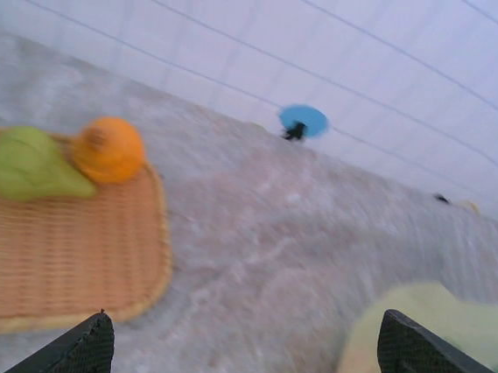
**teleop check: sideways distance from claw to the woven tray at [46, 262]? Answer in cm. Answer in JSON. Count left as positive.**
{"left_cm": 17.3}

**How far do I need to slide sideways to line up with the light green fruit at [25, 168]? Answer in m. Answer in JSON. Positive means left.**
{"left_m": 0.178}

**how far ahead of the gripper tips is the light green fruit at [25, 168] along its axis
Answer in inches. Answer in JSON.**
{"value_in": 7.5}

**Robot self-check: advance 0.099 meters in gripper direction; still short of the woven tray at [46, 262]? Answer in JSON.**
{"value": true}

